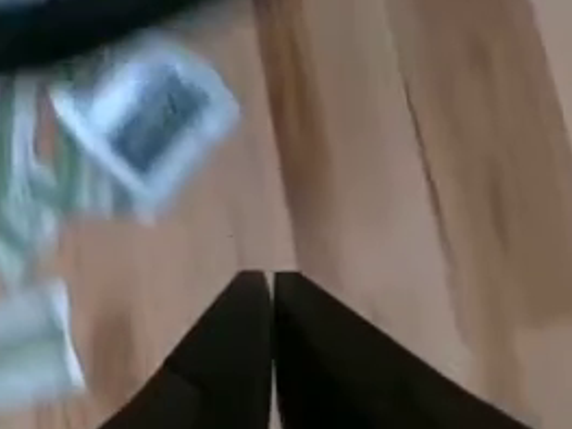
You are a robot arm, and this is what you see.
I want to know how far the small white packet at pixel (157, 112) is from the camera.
245 millimetres
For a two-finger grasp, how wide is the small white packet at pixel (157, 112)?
51 millimetres
